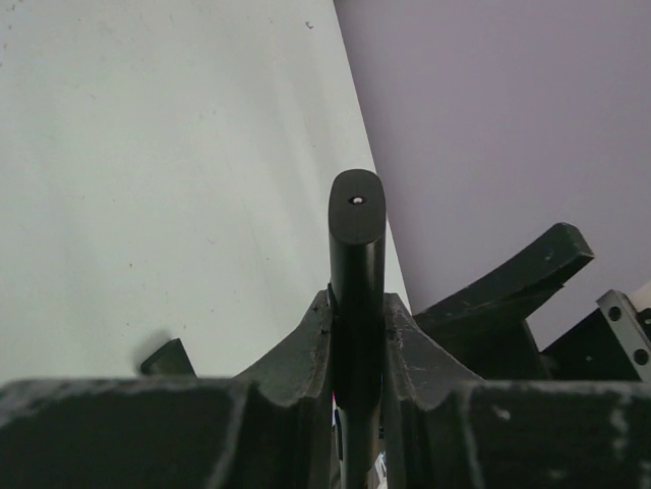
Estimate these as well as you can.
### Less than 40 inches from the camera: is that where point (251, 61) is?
yep

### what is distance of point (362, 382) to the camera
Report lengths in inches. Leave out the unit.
4.8

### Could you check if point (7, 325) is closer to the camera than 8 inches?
nope

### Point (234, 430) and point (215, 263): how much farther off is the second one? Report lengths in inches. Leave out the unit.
15.1

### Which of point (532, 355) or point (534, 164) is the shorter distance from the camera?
point (532, 355)

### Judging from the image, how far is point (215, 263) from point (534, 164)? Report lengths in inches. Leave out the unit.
24.7

